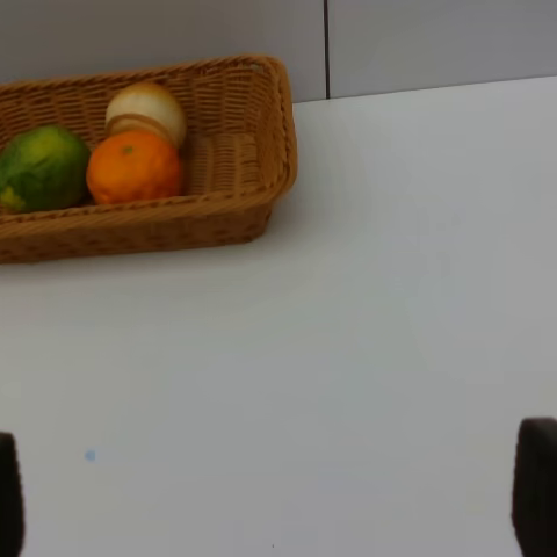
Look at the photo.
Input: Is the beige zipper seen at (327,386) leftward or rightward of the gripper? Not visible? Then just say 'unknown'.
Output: unknown
